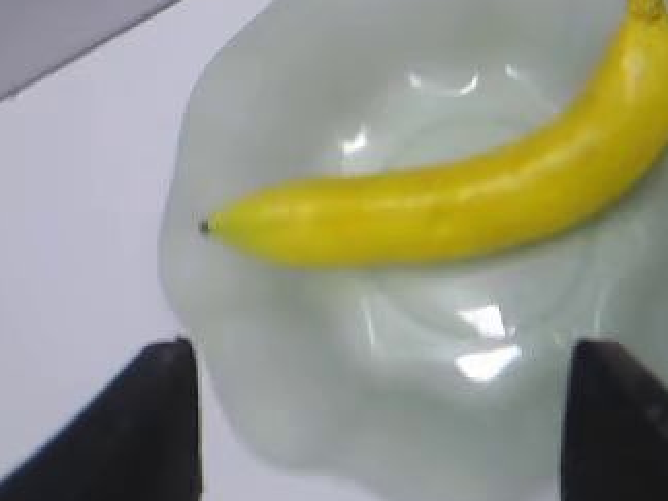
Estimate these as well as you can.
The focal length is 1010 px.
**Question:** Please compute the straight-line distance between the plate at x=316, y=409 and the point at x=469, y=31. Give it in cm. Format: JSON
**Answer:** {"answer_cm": 15.0}

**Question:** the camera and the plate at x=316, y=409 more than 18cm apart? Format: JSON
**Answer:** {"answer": true}

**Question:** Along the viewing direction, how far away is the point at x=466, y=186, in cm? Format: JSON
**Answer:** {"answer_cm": 35.2}

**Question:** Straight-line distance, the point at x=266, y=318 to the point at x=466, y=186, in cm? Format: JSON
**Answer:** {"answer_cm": 8.9}

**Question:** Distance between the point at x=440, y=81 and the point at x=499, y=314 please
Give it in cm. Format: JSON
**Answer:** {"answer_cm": 9.4}

